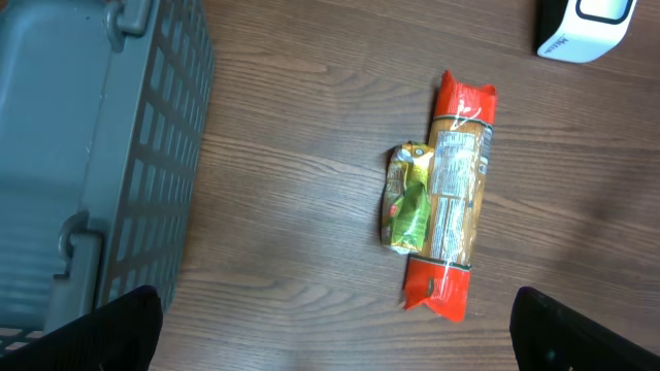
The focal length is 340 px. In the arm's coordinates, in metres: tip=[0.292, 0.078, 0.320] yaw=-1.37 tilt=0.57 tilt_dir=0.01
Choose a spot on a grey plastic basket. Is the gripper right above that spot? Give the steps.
Grey plastic basket: at (140, 55)
Going straight down, the gripper lands at: (297, 238)
Error right in the picture ≈ -0.096 m
Error up in the picture ≈ 0.113 m
Picture right, in the arm's axes = (cos(yaw), sin(yaw)) = (cos(-1.37), sin(-1.37)) = (0.199, -0.980)
Picture up, in the arm's axes = (-sin(yaw), cos(yaw)) = (0.980, 0.199)
Move = error right * picture right + error up * picture up = -0.096 * (0.199, -0.980) + 0.113 * (0.980, 0.199) = (0.092, 0.117) m
Target = tip + move = (0.292, 0.078) + (0.092, 0.117) = (0.384, 0.195) m
Distance to move = sqrt(0.092^2 + 0.117^2) = 0.149 m
Lined up (within 0.02 m)? 0.149 >= 0.02, so no
